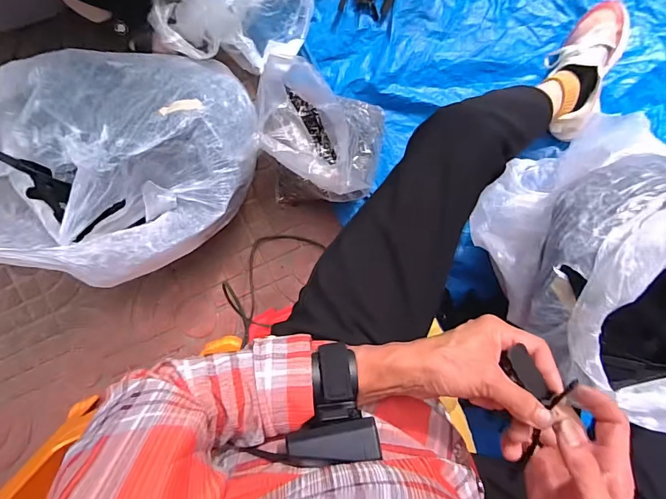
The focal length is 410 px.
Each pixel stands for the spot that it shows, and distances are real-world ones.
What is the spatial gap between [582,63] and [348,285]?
571 millimetres

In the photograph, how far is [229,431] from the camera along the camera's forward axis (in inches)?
11.95

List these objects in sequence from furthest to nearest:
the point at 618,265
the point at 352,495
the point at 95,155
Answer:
the point at 95,155 > the point at 618,265 > the point at 352,495

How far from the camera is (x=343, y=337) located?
17.42 inches

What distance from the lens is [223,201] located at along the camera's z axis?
591 mm

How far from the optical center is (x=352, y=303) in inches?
17.59

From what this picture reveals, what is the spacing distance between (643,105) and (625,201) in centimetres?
46.6

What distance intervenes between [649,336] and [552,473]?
30.9cm

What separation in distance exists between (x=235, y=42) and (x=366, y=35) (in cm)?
24.7

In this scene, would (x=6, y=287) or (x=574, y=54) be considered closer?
(x=574, y=54)

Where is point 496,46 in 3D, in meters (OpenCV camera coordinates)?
(0.306, -0.380, 0.757)

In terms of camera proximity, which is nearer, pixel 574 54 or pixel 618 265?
pixel 618 265

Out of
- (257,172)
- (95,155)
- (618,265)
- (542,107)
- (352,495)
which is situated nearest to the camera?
(352,495)

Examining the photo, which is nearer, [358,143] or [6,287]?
[358,143]

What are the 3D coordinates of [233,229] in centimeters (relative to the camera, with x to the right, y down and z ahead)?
(-19.4, -3.8, 79.0)

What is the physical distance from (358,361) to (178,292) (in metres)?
0.582

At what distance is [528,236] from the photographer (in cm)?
56.5

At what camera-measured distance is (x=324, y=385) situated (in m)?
0.301

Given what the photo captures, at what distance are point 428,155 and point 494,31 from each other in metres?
0.465

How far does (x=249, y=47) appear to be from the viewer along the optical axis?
26.59 inches

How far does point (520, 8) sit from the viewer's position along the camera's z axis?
0.762 m

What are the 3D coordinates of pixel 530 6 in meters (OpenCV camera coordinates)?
(0.371, -0.457, 0.762)

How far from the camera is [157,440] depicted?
0.203 m
